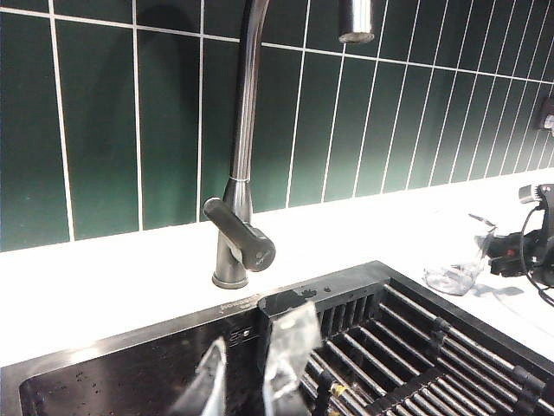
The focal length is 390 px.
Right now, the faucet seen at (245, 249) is 32.8 cm from the gripper tips.
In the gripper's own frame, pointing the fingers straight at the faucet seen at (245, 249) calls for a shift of 3.6 cm left and 16.3 cm down.
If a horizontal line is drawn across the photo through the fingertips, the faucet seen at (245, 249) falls above it.
